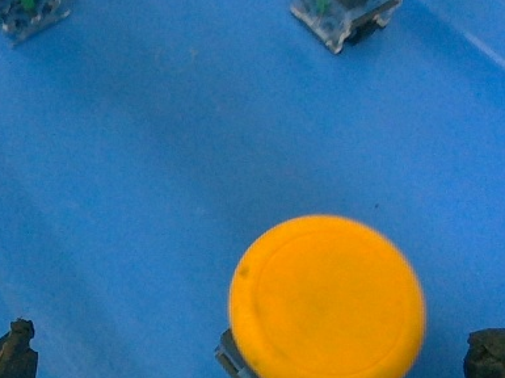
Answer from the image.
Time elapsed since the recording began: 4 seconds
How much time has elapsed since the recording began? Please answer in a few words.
4 seconds
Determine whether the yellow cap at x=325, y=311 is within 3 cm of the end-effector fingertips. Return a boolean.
True
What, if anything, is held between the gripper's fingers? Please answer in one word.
Nothing
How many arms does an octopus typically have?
An octopus typically has eight arms.
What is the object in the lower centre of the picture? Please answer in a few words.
A round orange cap-like object
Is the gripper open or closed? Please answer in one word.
Open
